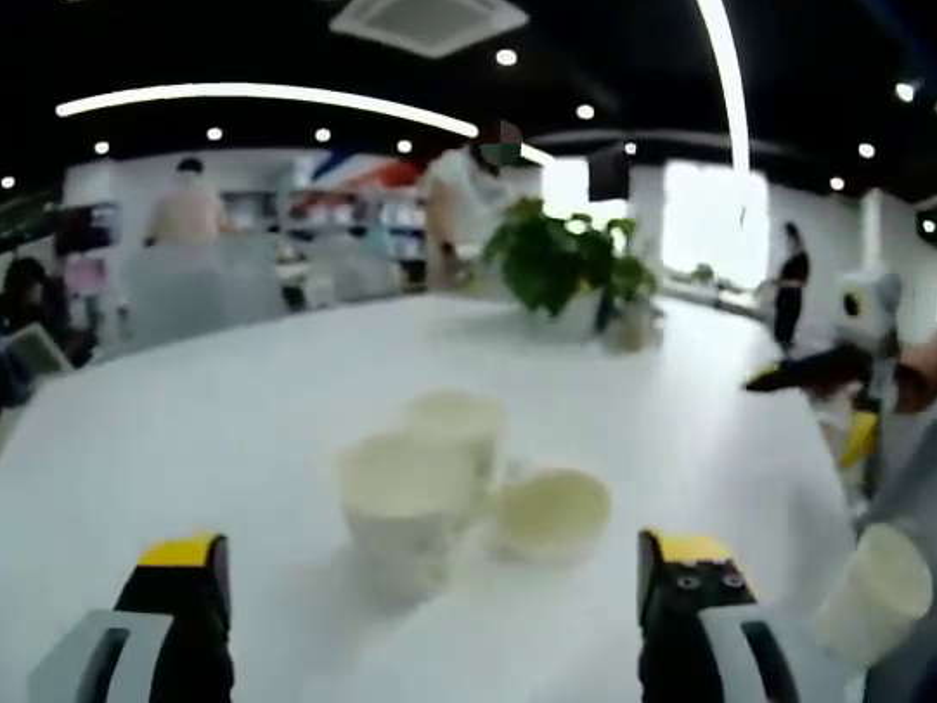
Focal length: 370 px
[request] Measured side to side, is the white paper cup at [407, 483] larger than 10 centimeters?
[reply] No
